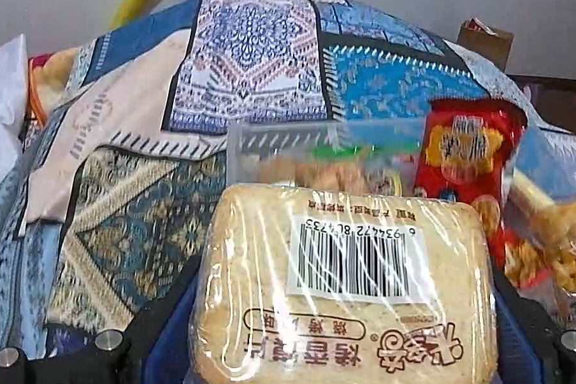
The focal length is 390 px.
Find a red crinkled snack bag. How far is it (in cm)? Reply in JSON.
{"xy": [471, 138], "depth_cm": 24.6}
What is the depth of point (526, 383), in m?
0.067
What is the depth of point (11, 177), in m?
0.329
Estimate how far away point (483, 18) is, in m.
1.529
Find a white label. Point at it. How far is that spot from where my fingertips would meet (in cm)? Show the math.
Where the fingertips would meet: pixel (343, 259), depth: about 13.1 cm
White label: pixel (337, 259), depth: about 9.1 cm
Forward = object depth - fingertip depth = 9.1 - 13.1 = -4.0 cm
Right of the fingertips: about -0.1 cm
Down from the fingertips: about -1.1 cm
Distance = sqrt(forward^2 + right^2 + down^2) = sqrt((-4.0)^2 + (-0.1)^2 + (-1.1)^2) = 4.1 cm
